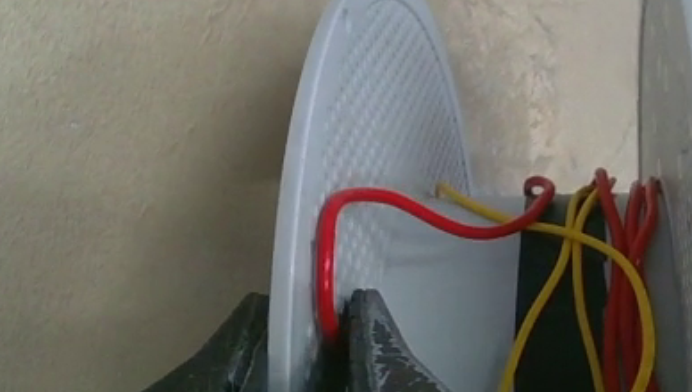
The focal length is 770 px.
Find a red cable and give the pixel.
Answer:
(329, 262)

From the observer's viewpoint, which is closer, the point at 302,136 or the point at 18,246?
the point at 302,136

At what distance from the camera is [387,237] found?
17.7 cm

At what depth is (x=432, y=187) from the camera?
21.6 centimetres

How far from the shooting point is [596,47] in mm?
400

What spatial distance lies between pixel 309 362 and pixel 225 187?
3.57 inches

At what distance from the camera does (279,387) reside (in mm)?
111

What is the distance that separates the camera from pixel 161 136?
7.32 inches

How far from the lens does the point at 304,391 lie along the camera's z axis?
116 mm

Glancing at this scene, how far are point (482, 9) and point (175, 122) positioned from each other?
16.2 cm

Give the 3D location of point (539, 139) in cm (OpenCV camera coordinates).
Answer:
(8.8, -2.5, 34.5)

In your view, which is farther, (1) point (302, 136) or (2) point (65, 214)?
(2) point (65, 214)

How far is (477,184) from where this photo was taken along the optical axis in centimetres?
30.0

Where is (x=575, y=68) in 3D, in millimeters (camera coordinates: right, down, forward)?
(114, -63, 377)

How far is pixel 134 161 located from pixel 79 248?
0.024 meters

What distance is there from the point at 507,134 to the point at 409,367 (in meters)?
0.232

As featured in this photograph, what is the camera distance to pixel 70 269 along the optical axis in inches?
6.59
